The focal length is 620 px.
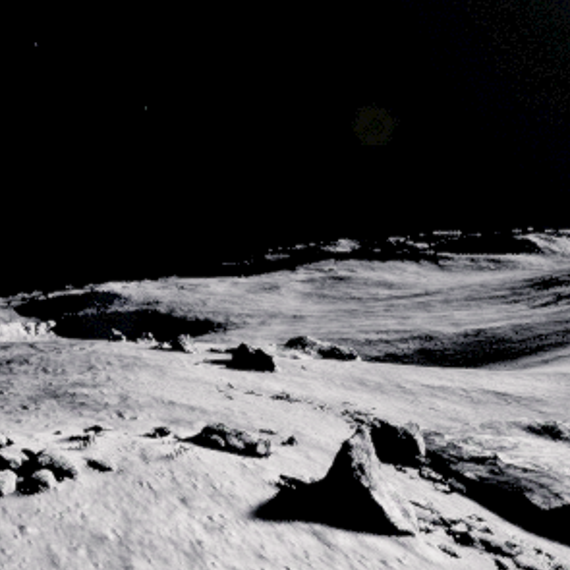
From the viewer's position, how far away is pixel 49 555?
15736 mm

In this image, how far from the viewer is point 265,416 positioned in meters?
42.1

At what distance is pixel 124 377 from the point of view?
52484mm

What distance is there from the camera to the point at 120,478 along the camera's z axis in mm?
21243

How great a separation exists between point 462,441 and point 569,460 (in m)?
7.51

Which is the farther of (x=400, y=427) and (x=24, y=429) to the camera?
(x=400, y=427)

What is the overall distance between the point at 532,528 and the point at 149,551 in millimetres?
19298

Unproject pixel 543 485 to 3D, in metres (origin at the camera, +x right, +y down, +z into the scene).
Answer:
(12.30, 9.44, 31.65)

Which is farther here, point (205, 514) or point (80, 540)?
point (205, 514)

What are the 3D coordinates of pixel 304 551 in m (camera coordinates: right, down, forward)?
(0.49, 7.52, 18.86)

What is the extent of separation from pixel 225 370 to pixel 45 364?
18.4 m

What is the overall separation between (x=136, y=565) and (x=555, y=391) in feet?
203

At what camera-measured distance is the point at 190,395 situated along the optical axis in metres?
46.6

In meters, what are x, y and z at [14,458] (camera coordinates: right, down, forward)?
(-8.42, 5.30, 19.64)

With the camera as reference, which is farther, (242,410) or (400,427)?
(242,410)

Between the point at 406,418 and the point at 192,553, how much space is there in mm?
37091

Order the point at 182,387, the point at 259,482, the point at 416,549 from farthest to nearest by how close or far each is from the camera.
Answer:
the point at 182,387 > the point at 259,482 > the point at 416,549

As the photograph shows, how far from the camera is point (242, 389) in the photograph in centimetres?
5327

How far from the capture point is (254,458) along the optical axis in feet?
90.0

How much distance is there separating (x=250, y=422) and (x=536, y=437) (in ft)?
68.6

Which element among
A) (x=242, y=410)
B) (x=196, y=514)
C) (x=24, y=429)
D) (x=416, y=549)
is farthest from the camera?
(x=242, y=410)

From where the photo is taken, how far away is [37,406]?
40381mm

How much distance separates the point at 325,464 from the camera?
30560mm
